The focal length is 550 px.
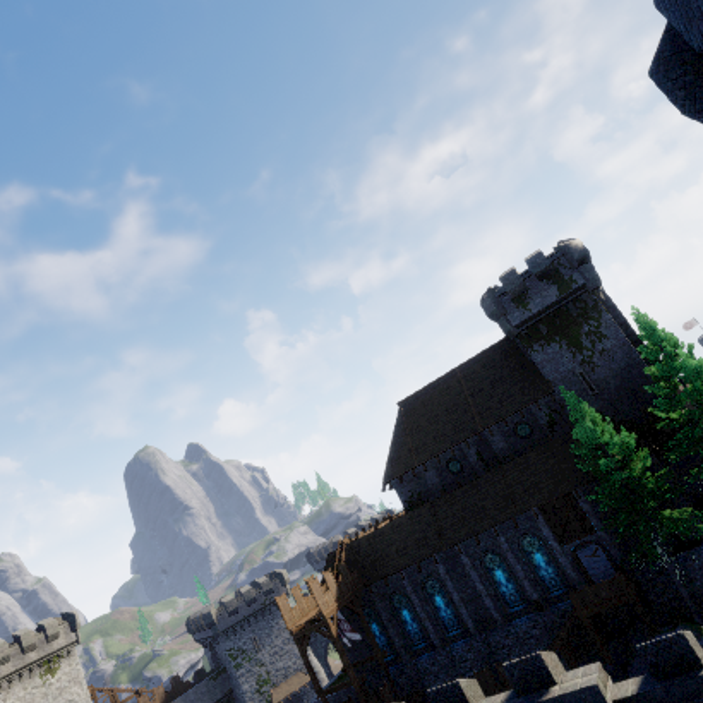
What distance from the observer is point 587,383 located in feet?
129

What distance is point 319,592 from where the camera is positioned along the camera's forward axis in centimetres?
3772

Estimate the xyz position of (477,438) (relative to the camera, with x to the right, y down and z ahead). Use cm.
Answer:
(949, 654, 4277)

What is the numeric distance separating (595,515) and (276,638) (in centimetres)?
4850

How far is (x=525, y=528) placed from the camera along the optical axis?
1505 inches

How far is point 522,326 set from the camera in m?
41.0

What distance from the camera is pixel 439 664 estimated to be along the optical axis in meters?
40.0

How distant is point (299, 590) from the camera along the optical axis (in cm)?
4086

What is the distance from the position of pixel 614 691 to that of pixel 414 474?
90.1 ft

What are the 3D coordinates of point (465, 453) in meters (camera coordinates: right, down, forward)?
(8.61, 7.75, 42.94)

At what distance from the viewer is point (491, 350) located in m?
45.2

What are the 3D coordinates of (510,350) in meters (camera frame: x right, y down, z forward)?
(12.35, -0.14, 44.01)

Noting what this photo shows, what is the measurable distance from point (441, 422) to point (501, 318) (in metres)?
9.69

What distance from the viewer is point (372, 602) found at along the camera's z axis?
141 ft

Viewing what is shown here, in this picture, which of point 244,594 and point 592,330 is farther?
point 244,594

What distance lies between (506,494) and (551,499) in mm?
3129

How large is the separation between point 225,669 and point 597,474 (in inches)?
2119

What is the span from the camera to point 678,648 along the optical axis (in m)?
16.1

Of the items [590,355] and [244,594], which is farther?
[244,594]

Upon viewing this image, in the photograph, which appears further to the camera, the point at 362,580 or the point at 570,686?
the point at 362,580

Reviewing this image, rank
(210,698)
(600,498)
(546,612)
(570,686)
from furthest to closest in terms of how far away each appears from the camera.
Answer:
1. (210,698)
2. (546,612)
3. (600,498)
4. (570,686)

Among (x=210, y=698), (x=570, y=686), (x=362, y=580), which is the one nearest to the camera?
(x=570, y=686)

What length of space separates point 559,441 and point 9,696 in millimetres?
52702
